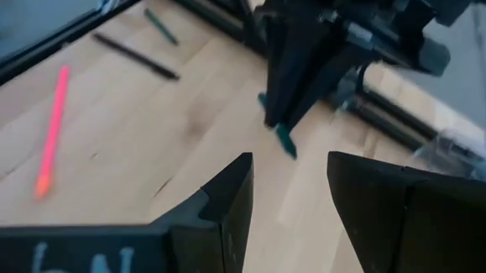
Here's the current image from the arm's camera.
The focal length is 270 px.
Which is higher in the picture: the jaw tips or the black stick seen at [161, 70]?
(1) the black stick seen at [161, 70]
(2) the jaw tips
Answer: 1
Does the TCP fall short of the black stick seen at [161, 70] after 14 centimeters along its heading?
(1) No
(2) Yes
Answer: 2
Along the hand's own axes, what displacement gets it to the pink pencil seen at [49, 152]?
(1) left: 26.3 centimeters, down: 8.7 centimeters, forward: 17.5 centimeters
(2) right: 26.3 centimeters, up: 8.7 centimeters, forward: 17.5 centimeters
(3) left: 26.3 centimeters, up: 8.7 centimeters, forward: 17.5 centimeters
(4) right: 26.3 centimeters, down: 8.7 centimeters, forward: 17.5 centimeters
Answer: 1
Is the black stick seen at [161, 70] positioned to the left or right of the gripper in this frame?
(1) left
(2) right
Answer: 1
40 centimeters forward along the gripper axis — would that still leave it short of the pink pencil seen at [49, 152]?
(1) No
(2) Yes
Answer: 1
